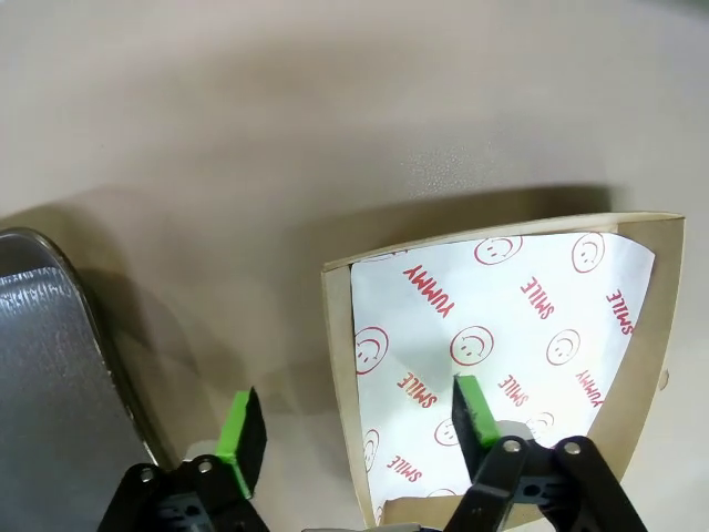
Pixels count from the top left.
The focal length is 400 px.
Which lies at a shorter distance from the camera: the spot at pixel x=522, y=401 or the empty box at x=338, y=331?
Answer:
the empty box at x=338, y=331
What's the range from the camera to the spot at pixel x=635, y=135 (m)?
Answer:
0.128 metres
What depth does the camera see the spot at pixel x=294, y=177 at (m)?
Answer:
0.127 metres
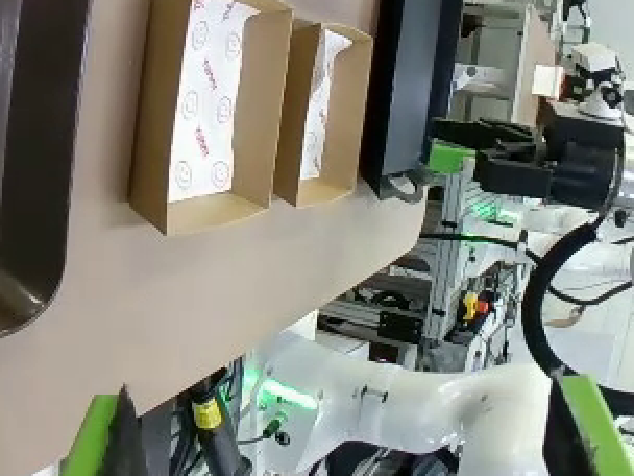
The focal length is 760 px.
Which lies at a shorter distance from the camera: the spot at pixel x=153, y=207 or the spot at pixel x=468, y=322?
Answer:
the spot at pixel x=153, y=207
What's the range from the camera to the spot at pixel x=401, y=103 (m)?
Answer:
0.859 metres
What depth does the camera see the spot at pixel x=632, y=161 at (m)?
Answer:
0.619 metres
